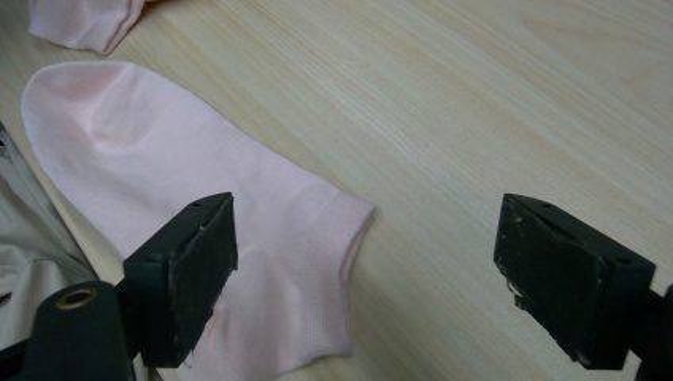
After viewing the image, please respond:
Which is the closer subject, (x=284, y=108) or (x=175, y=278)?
(x=175, y=278)

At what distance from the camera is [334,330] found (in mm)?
136

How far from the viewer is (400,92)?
0.174 metres

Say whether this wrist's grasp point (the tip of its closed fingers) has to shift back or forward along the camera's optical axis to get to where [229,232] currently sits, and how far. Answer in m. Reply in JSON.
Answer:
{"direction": "back", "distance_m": 0.018}

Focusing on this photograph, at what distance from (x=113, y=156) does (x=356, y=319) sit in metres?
0.143

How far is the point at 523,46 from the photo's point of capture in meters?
0.178

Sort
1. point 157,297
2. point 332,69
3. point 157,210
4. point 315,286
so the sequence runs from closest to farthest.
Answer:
point 157,297, point 315,286, point 157,210, point 332,69

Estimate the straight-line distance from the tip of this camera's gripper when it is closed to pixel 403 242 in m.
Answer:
0.043

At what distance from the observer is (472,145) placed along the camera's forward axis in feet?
0.527

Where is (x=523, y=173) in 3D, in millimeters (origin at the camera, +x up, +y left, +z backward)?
(7, -84, -154)

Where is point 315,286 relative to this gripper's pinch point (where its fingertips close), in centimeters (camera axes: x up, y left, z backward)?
(-3.3, 1.7, -2.8)

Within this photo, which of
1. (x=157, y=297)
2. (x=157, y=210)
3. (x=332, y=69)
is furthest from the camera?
(x=332, y=69)

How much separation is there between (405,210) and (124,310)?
11.3cm

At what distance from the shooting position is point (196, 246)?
0.240 feet

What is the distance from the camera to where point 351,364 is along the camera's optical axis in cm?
13.2

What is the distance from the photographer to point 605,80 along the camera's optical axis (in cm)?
16.8

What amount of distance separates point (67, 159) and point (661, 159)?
281 mm

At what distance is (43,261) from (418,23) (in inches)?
9.91

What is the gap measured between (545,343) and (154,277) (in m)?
0.137

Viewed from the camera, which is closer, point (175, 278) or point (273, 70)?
point (175, 278)

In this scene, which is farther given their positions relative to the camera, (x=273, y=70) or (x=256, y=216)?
(x=273, y=70)

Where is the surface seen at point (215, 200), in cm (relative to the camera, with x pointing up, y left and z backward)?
(-0.3, 3.2, -9.1)

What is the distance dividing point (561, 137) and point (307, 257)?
12.9 centimetres

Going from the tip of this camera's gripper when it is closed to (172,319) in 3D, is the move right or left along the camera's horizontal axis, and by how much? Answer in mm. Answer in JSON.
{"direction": "left", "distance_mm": 40}

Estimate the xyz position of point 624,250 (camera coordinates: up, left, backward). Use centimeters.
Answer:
(-1.1, -5.5, -6.5)

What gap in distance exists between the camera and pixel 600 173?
5.95 inches

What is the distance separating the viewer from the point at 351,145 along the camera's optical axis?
6.51 inches
